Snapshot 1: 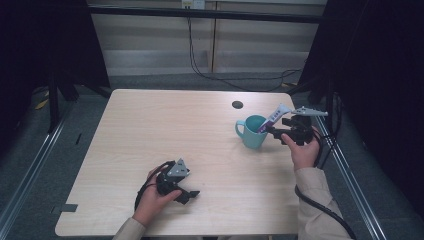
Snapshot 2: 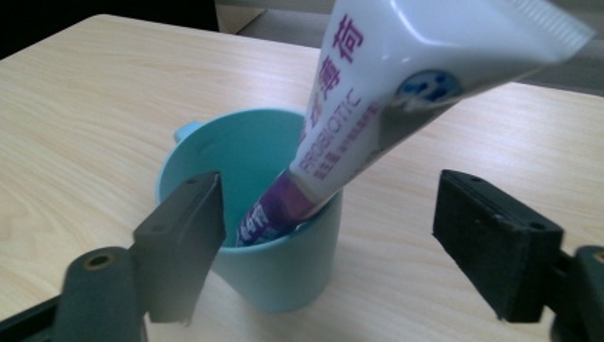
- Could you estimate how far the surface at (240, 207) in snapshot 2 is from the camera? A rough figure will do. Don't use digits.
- Twenty-one centimetres.
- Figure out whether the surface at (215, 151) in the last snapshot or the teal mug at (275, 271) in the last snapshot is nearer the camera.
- The teal mug at (275, 271) in the last snapshot.
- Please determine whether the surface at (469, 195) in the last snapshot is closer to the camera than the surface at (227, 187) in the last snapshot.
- Yes.
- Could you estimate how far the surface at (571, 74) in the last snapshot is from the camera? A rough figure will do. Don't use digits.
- One hundred thirty-four centimetres.
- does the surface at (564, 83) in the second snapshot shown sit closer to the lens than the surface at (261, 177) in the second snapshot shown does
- No.
